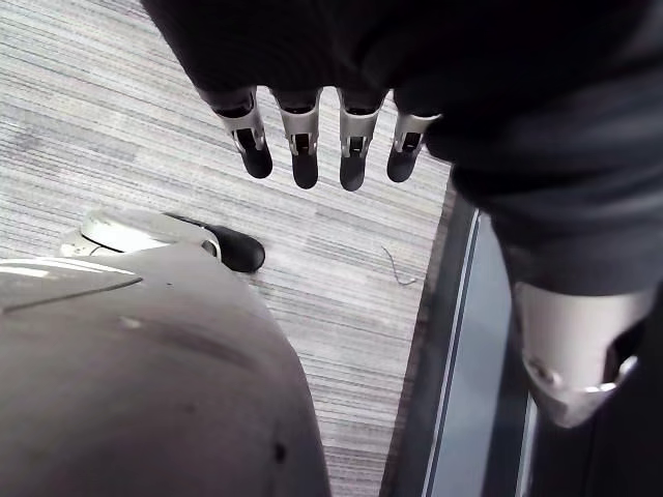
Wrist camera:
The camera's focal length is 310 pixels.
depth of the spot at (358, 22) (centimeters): 5.8
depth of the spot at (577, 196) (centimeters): 6.1
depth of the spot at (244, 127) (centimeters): 12.7
